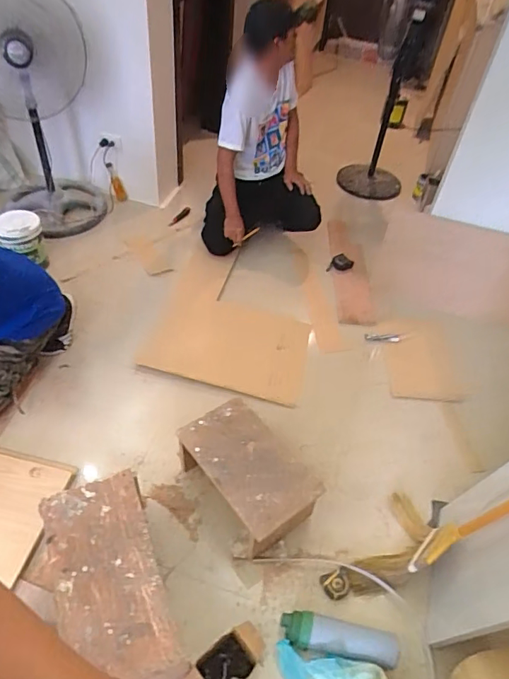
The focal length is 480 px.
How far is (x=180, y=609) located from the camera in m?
1.240

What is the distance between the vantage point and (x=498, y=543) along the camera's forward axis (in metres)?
1.097

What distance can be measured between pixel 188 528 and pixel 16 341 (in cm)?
74.1

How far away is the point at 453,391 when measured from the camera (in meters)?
1.777

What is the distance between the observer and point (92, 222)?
7.209ft

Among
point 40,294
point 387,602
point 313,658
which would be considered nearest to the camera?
point 313,658

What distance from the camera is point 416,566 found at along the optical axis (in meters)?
1.250

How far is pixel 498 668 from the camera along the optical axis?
1054 millimetres

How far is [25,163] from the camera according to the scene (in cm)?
223.3

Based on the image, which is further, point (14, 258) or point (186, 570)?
point (14, 258)

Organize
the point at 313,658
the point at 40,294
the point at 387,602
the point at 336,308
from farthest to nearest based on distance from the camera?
the point at 336,308 > the point at 40,294 > the point at 387,602 > the point at 313,658

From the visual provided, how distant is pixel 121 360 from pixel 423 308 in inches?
48.90

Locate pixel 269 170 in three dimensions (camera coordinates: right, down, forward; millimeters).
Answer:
(65, -722, 2072)

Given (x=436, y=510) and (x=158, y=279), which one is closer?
(x=436, y=510)

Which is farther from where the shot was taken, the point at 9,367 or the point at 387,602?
the point at 9,367

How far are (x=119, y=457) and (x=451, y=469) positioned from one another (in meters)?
1.054

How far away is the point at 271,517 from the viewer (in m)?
1.230

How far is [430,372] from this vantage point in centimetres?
183.5

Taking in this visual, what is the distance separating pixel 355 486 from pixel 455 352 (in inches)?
28.83

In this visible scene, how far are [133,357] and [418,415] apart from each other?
105.7cm

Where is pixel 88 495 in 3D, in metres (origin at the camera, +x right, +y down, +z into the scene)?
(-0.414, 0.388, 1.204)

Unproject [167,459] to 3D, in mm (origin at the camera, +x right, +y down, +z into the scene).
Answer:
(-273, 378, 1524)

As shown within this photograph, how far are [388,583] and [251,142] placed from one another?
155.4cm
